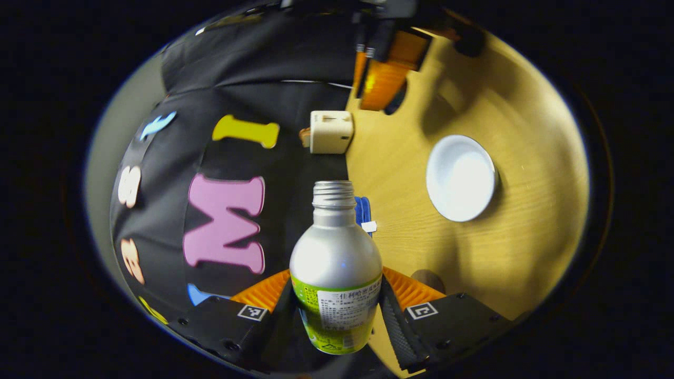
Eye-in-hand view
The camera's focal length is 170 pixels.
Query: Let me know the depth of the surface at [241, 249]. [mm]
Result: From the lens, the surface at [241, 249] is about 443 millimeters away.
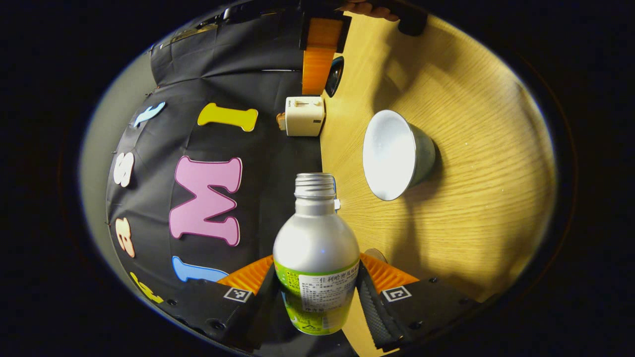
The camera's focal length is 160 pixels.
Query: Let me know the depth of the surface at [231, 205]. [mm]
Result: From the lens, the surface at [231, 205] is about 503 millimeters away.
